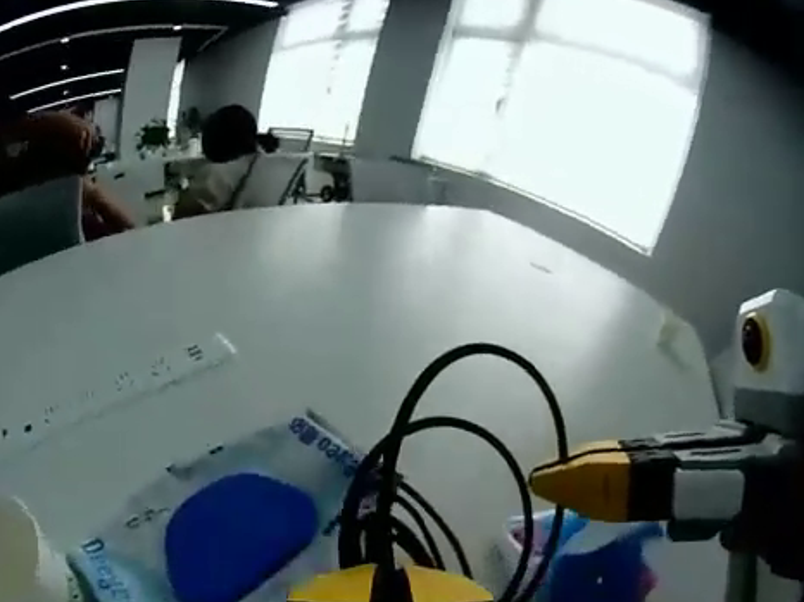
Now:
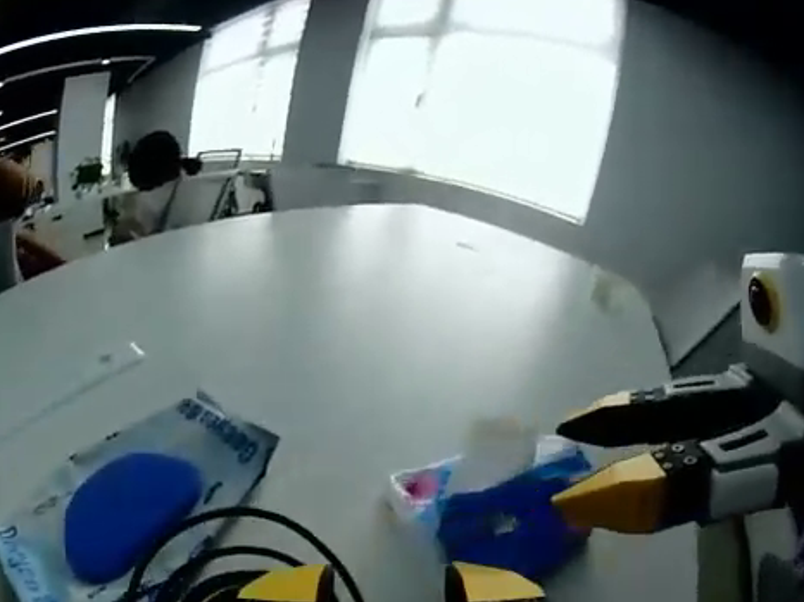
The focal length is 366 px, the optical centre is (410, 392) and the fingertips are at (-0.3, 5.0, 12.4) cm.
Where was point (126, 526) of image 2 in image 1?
[239, 555]
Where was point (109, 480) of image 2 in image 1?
[216, 500]
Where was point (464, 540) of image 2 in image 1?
[561, 597]
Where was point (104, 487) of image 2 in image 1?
[211, 507]
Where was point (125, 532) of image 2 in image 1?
[237, 560]
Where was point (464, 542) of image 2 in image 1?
[561, 599]
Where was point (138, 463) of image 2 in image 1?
[249, 485]
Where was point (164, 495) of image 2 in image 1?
[280, 525]
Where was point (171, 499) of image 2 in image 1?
[288, 529]
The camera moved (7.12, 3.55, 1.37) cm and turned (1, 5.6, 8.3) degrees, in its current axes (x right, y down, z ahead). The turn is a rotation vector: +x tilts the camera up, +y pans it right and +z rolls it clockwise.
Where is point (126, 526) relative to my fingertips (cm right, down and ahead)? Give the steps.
In image 1: (239, 555)
Lens distortion: too large to triangulate
Depth by eye ≈ 17.1 cm
Right of the camera ≈ -18.3 cm
Down from the camera ≈ 8.7 cm
From the fingertips = (right, down, depth) - fingertips = (-18.3, 8.7, 17.1) - (-0.3, 5.0, 12.4) = (-18.0, 3.7, 4.7) cm
Between the fingers? no
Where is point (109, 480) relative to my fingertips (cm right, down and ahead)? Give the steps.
In image 1: (216, 500)
Lens distortion: too large to triangulate
Depth by eye ≈ 19.2 cm
Right of the camera ≈ -21.7 cm
Down from the camera ≈ 6.3 cm
From the fingertips = (right, down, depth) - fingertips = (-21.7, 6.3, 19.2) - (-0.3, 5.0, 12.4) = (-21.4, 1.3, 6.8) cm
Between the fingers? no
